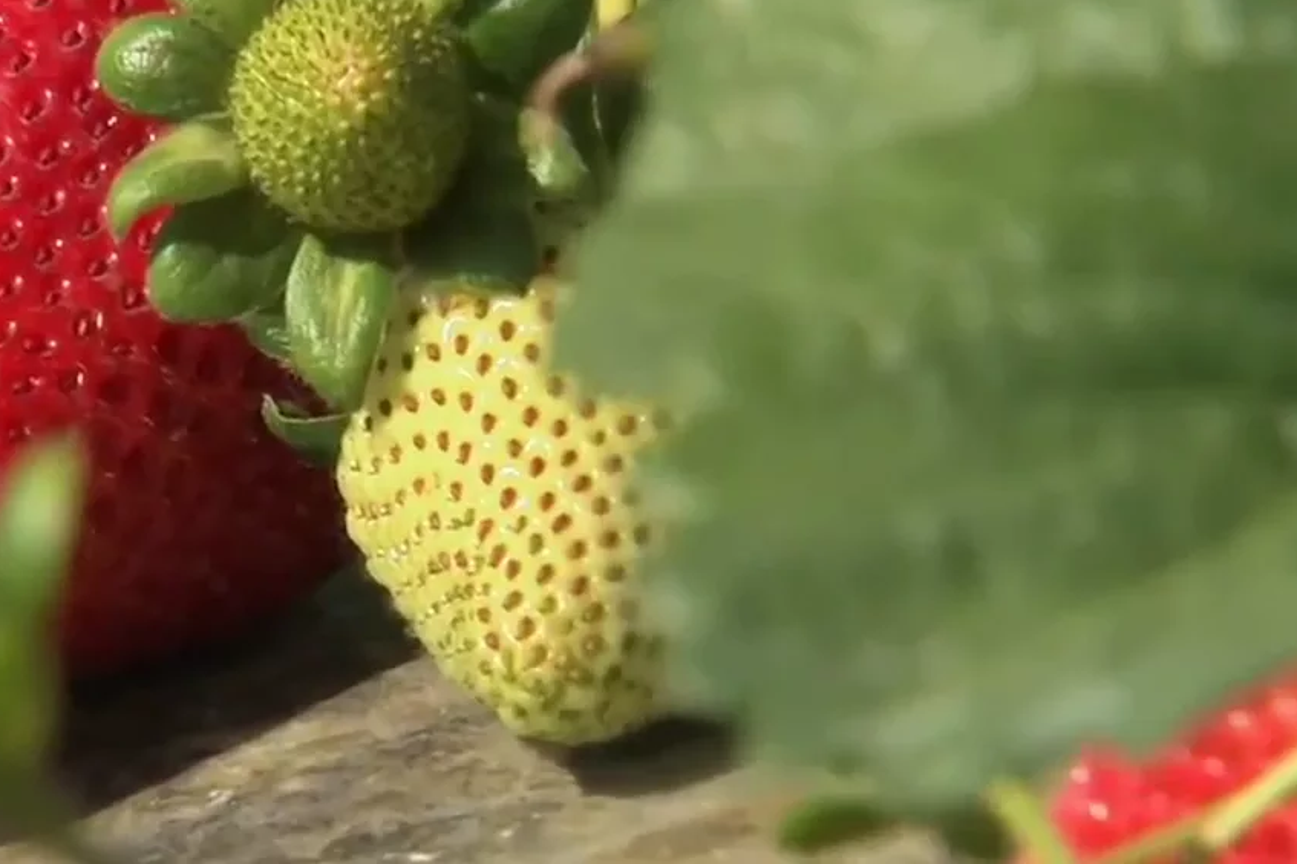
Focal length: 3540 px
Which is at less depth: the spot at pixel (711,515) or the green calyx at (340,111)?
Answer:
spot at pixel (711,515)
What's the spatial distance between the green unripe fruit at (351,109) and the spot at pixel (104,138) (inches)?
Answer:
1.1
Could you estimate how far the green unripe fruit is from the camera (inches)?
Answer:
7.9
